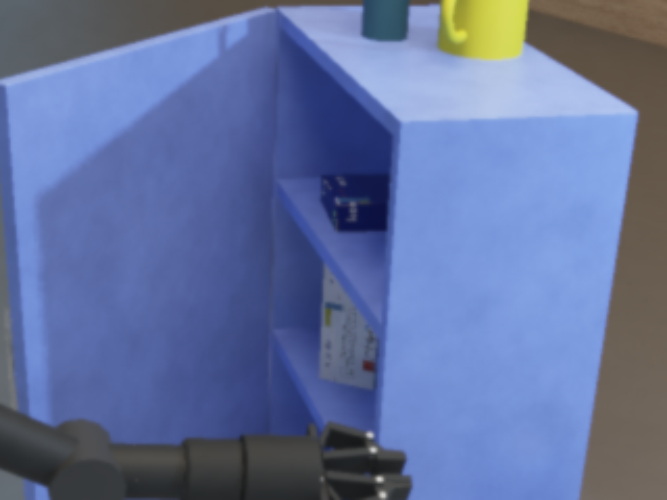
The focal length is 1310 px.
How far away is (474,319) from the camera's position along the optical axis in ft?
3.589

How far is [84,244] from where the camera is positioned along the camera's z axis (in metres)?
1.174

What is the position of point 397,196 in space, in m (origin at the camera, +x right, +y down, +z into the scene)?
(0.050, -0.041, 1.031)

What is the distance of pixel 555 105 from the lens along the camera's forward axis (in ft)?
3.526

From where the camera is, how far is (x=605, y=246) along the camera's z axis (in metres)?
1.103

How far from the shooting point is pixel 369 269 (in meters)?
1.197

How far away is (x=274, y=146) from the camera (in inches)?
55.55

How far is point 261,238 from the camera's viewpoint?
1.428 meters

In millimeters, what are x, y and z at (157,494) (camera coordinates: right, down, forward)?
(-125, 173, 924)

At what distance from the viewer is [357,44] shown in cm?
123.1

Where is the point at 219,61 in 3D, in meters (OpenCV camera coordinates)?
(-0.109, -0.180, 1.289)

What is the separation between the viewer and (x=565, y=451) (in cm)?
117.5
